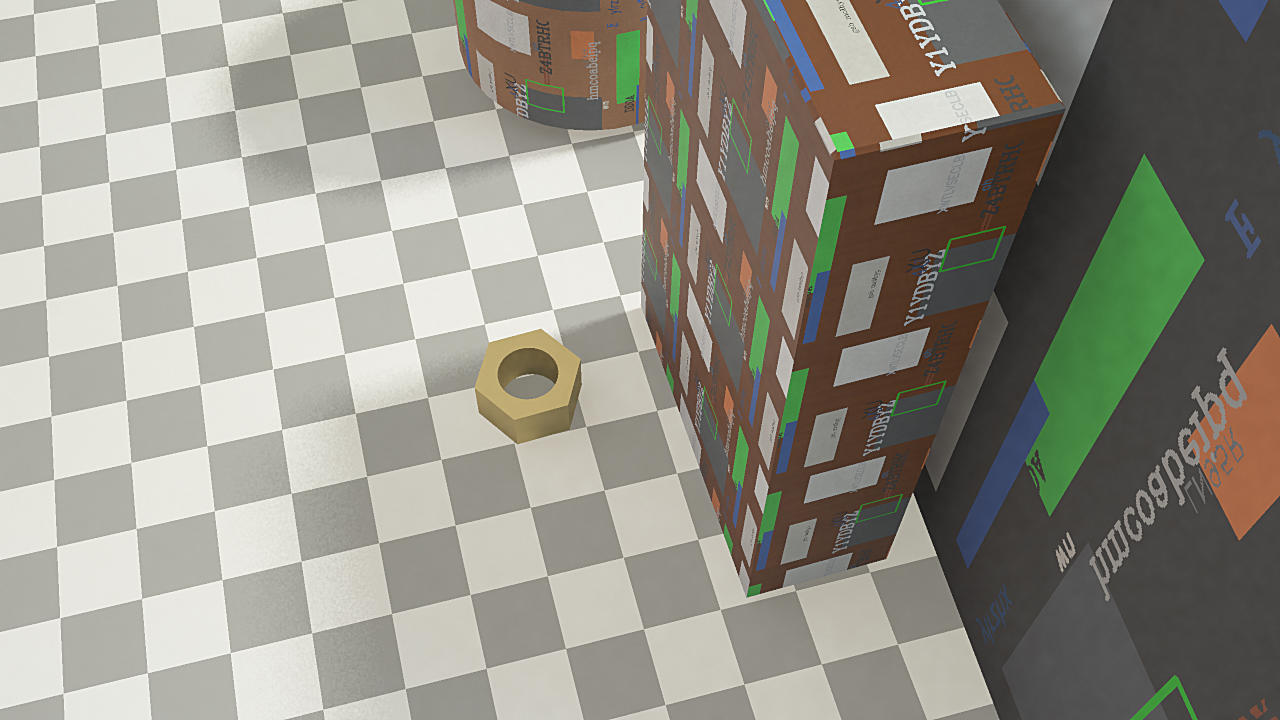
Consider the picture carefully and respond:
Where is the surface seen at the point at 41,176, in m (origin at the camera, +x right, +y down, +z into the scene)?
(-0.184, -0.056, 0.418)

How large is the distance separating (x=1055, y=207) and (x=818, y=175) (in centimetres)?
6.0

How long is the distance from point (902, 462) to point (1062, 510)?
0.138ft

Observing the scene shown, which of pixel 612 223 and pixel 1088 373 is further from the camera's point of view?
pixel 612 223

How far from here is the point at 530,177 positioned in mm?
420

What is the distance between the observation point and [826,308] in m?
0.239

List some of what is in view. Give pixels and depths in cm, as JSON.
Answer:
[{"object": "nut", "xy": [525, 361], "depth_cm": 37.5}]

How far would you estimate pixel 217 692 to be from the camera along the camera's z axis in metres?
0.331

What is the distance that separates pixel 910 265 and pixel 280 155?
0.823ft

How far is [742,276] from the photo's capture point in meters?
0.272

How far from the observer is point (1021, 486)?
289mm

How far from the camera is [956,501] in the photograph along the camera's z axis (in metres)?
0.330

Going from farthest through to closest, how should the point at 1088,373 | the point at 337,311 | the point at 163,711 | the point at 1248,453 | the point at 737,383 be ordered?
the point at 337,311, the point at 163,711, the point at 737,383, the point at 1088,373, the point at 1248,453

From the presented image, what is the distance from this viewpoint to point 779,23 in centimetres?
21.8

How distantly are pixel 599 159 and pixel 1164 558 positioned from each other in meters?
0.237

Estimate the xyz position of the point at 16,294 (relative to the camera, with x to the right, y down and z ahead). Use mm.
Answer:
(-180, -19, 394)

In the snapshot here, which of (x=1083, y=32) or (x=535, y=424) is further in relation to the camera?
(x=535, y=424)

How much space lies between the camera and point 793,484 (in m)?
0.296
